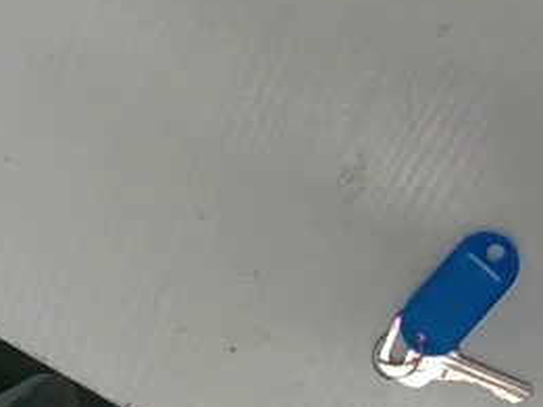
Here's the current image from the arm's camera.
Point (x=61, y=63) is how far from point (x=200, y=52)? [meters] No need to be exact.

Estimated: 0.05 m.

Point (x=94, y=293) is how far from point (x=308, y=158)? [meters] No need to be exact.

Estimated: 0.10 m.

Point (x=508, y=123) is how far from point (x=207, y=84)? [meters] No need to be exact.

Estimated: 0.11 m.

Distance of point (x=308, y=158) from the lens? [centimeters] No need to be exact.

Somewhere near 31 cm.

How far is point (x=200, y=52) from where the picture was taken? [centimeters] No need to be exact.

That's 32 cm.

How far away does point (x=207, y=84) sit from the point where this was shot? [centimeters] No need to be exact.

Maybe 32 cm.

